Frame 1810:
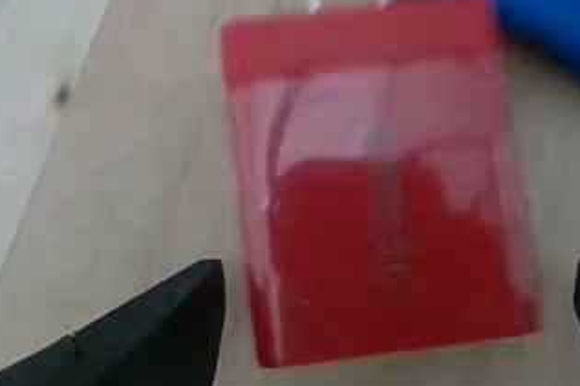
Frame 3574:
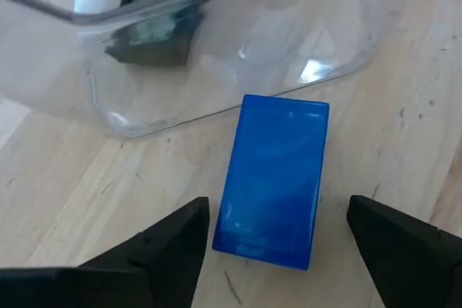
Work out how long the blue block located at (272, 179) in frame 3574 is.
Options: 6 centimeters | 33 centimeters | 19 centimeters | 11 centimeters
6 centimeters
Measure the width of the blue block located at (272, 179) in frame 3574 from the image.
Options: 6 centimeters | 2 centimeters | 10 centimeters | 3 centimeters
3 centimeters
